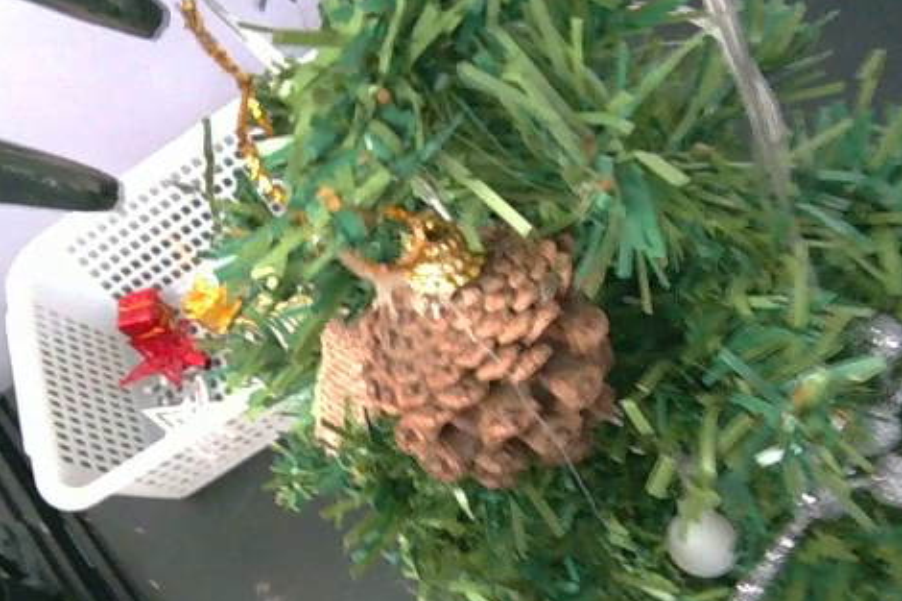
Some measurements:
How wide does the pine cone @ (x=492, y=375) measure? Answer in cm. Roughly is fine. Best guess: 4 centimetres.
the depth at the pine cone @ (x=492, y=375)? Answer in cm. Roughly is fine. Depth: 11 centimetres.
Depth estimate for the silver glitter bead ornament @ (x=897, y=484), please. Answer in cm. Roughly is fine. The silver glitter bead ornament @ (x=897, y=484) sits about 13 centimetres away.
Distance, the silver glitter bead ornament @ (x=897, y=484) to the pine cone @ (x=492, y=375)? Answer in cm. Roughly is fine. It comes to 8 centimetres.
